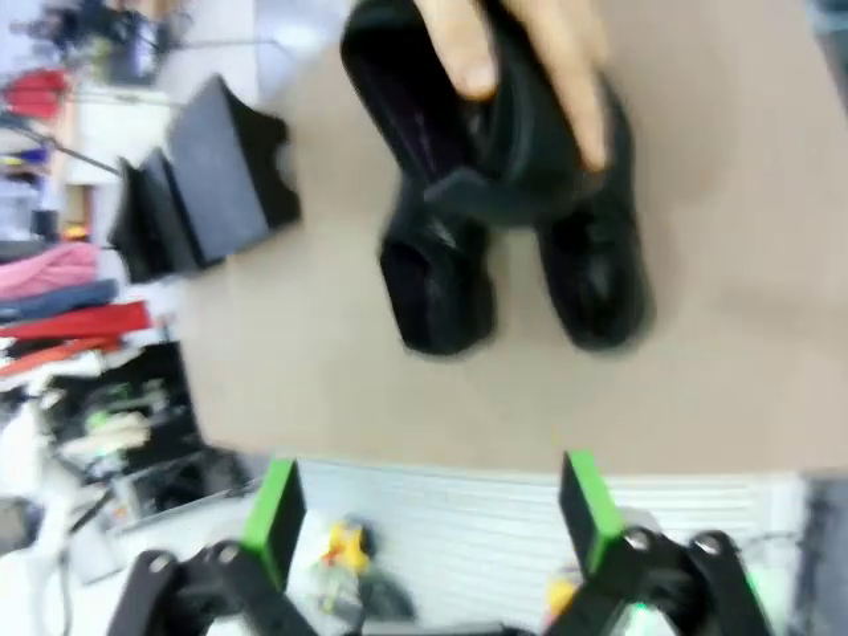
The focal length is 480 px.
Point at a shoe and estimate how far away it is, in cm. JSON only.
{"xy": [431, 257], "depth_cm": 42.4}
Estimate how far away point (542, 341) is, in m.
0.458
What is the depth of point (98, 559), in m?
0.865
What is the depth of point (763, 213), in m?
0.307
